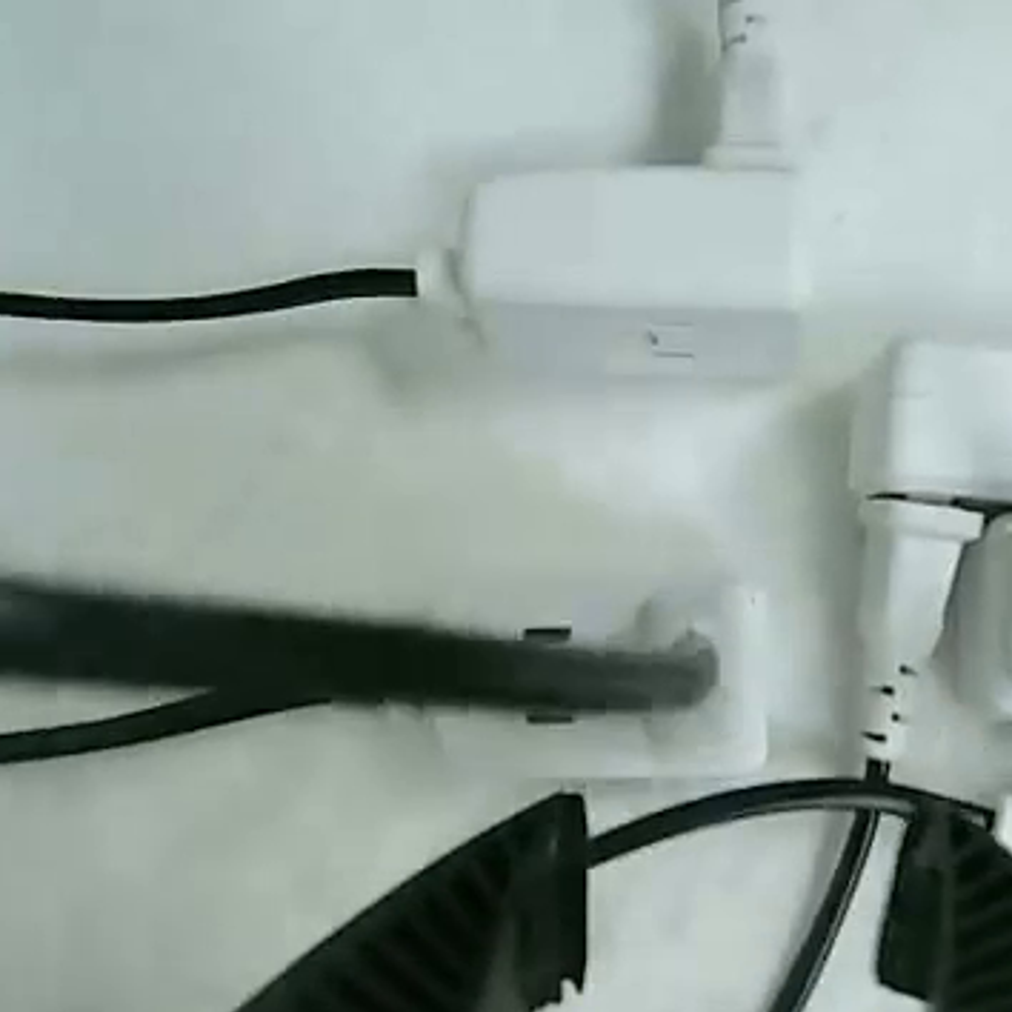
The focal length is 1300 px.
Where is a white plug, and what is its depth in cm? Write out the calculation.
Pixel: (604, 270)
Edges: (478, 190), (793, 190)
Apparent span = 793 - 478 = 315 px
Physical span: about 4.4 cm
Distance from the camera = focal length * physical span / apparent span = 1300 * 4.4 / 315 = 18.2 cm
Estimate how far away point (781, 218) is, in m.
0.18
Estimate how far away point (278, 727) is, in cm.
20.7
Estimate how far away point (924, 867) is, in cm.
12.5
